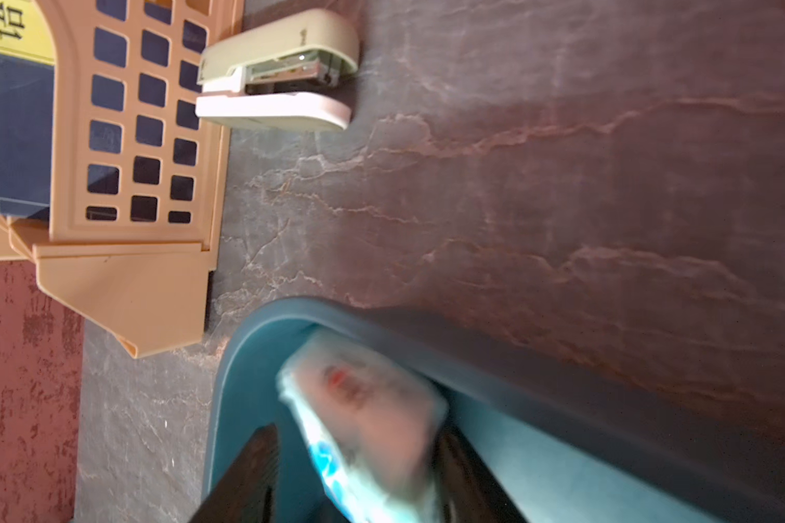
Input: If the right half of the photo were blacked out, could you still see the cream stapler?
Output: yes
Input: If a wipe transition reveals the image starting from the left edge, is the gripper revealed after or before the cream stapler?
Output: after
